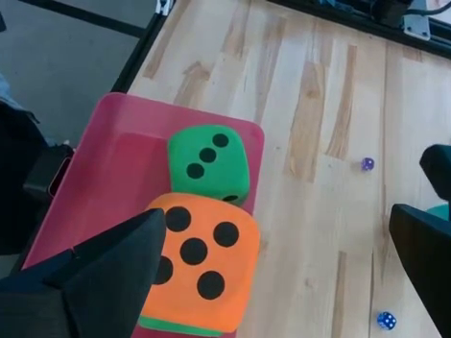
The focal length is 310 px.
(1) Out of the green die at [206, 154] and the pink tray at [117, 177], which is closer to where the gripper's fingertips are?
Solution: the green die
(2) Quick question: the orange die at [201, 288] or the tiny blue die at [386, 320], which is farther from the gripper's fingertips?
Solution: the tiny blue die
